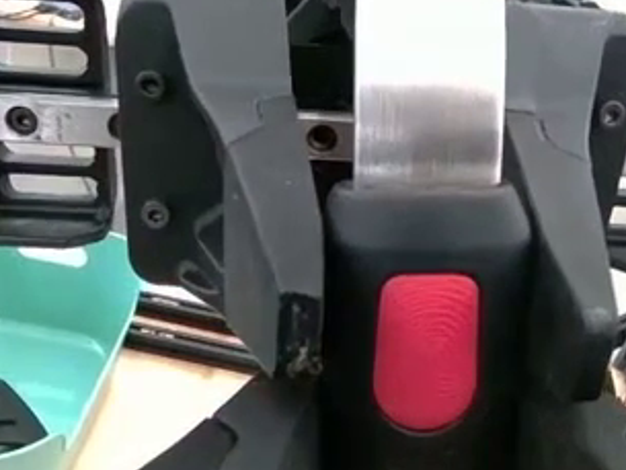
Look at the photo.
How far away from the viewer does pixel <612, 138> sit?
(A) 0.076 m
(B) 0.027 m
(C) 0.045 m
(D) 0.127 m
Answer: D
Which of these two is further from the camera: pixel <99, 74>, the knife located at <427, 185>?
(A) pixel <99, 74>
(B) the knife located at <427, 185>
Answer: A
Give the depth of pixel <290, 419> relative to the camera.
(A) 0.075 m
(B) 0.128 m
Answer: A
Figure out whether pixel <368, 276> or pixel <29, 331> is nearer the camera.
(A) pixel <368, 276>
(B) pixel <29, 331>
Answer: A
